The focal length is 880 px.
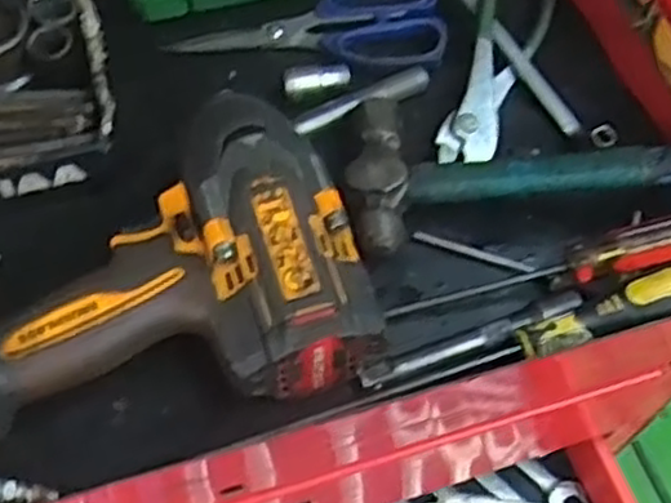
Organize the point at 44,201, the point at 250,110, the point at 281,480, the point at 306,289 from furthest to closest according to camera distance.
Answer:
the point at 281,480 → the point at 44,201 → the point at 250,110 → the point at 306,289

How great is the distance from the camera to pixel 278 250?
0.414 meters

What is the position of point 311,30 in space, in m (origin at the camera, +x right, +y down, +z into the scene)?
(-0.015, -0.145, 0.577)

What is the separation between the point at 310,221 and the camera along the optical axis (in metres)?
0.428

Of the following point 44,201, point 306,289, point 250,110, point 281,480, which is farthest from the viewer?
point 281,480

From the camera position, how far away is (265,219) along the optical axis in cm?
42.2

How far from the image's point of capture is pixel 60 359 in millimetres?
403

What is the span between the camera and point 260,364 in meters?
0.407

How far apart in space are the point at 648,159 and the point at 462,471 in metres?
0.300

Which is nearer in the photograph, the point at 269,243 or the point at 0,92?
the point at 269,243

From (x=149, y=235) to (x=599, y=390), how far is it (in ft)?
1.141

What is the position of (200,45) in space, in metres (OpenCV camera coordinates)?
(-0.089, -0.136, 0.588)

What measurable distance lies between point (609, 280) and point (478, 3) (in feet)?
0.685

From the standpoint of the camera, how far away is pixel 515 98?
549mm

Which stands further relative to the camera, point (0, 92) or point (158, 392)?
point (0, 92)

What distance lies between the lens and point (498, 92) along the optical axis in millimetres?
546

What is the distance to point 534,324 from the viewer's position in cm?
44.1

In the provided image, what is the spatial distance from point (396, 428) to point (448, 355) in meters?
0.238

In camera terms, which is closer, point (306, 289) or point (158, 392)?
point (306, 289)

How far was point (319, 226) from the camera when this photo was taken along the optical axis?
1.403 ft

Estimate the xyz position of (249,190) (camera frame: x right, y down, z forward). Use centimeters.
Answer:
(-4.1, -3.0, 43.0)

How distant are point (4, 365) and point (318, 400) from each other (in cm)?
15.0

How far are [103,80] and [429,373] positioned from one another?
25.0 cm
